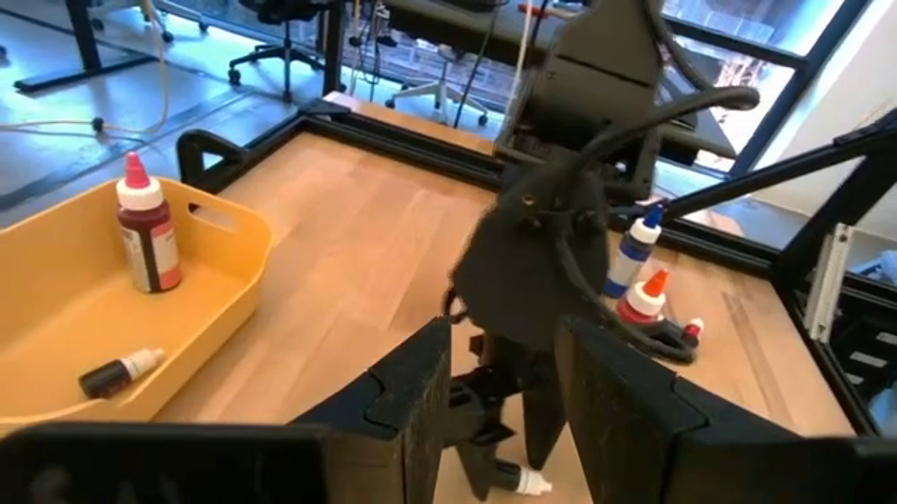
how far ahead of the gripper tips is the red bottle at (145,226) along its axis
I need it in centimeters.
~23.3 cm
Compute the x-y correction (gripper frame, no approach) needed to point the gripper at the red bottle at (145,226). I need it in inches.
9.7 in left, 1.6 in down
